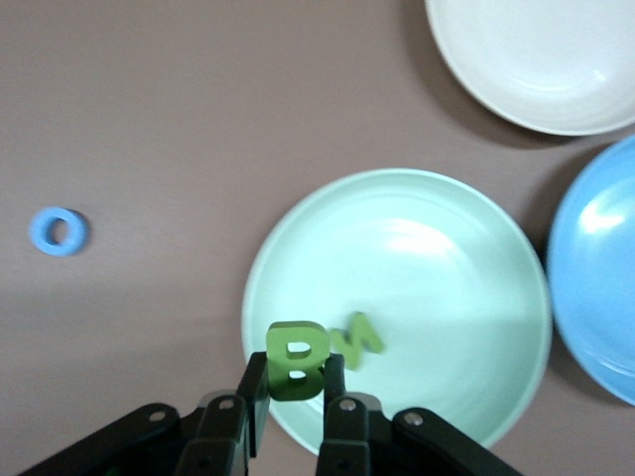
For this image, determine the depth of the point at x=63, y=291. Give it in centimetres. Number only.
26.2
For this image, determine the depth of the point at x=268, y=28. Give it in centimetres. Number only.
27.1
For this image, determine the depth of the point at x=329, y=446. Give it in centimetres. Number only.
9.4
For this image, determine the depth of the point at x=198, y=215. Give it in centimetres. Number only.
26.7
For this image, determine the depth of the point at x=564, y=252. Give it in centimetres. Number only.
26.8
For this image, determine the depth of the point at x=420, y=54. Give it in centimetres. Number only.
27.6
